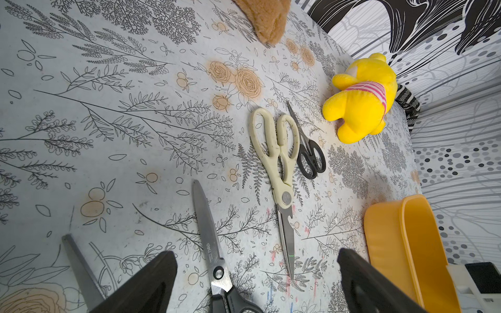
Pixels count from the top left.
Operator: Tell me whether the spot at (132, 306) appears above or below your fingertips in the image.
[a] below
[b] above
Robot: a
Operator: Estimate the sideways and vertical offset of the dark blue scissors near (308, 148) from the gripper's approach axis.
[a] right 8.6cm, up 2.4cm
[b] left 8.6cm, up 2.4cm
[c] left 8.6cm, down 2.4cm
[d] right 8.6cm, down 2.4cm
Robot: d
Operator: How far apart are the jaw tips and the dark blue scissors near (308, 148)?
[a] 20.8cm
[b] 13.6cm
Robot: a
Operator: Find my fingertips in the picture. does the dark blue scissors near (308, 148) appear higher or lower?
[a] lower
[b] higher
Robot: b
